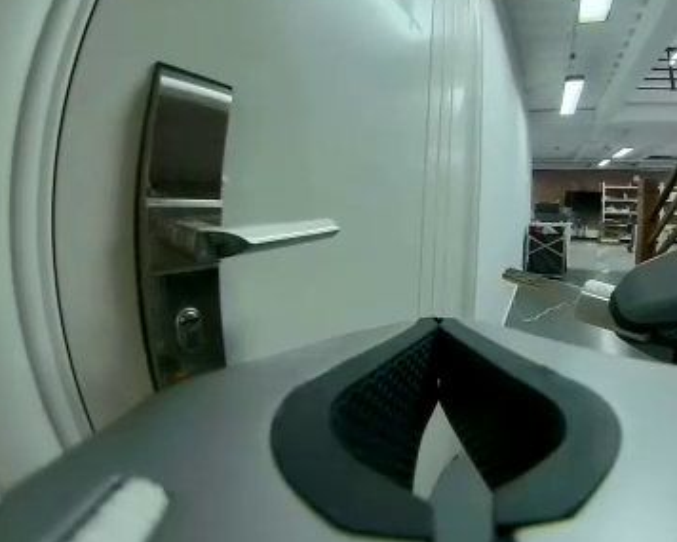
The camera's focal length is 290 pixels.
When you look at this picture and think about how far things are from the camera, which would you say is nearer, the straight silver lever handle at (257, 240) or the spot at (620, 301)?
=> the spot at (620, 301)
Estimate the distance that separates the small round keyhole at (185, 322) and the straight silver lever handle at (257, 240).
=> 9.6 centimeters
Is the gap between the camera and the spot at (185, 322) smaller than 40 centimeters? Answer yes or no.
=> yes
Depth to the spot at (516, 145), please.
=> 176.1 centimeters
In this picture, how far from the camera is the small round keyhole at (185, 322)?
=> 25.0 centimeters
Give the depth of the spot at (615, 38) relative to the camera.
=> 104.7 centimeters
